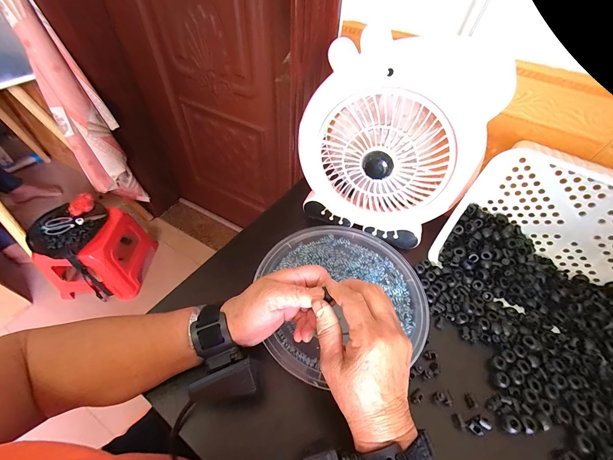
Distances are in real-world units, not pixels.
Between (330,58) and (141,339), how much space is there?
37.8 centimetres

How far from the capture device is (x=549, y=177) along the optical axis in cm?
38.0

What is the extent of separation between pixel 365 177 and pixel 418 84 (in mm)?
128

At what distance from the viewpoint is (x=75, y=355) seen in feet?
0.848

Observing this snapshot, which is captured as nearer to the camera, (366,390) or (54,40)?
(366,390)

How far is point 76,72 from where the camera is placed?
0.917 meters

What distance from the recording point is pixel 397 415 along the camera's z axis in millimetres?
223

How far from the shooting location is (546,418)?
0.980ft

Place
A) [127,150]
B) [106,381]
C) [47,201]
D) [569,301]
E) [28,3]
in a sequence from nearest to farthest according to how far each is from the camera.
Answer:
[106,381] < [569,301] < [28,3] < [127,150] < [47,201]

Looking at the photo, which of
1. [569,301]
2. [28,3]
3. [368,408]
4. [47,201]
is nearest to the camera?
[368,408]

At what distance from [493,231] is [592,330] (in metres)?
0.169

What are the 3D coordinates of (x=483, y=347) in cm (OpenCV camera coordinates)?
(23.1, 15.4, 35.2)

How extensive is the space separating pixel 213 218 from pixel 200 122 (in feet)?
1.732

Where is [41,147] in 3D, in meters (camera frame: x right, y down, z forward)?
(-1.739, -0.543, 1.767)

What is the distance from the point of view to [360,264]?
418mm

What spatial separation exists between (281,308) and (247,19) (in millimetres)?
793

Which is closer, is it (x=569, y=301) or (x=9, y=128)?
(x=569, y=301)

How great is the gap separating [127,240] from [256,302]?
1.437m

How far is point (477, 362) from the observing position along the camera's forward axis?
344mm

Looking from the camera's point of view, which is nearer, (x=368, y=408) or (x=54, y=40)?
(x=368, y=408)

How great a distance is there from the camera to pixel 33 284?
1270mm

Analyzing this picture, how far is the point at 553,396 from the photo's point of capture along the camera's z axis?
31.4cm

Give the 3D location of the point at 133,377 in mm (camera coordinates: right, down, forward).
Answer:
(-173, 147, 269)
